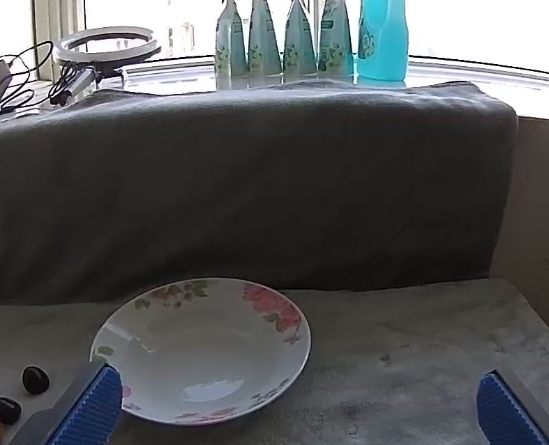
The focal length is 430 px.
[INFO] the spot at pixel x=536, y=216-to-spot at pixel x=355, y=17 depth gap: 0.27 m.
